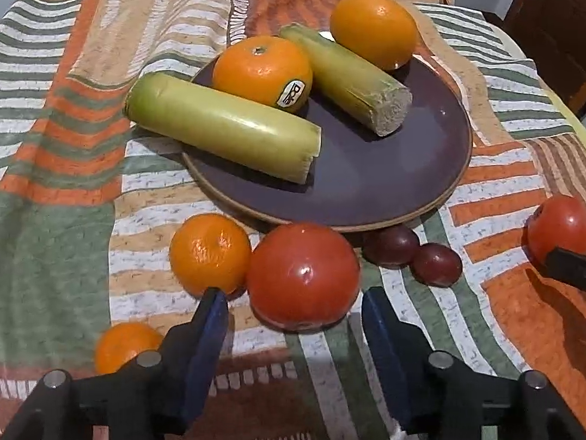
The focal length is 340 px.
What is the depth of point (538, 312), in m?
0.149
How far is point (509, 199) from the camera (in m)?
0.194
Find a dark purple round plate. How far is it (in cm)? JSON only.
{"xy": [366, 181], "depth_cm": 18.9}
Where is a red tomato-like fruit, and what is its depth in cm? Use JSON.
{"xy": [302, 277], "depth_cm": 12.1}
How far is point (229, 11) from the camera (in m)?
0.279
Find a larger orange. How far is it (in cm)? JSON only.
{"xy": [369, 24], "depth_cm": 19.8}
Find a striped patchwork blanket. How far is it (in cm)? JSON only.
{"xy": [30, 218], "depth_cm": 15.3}
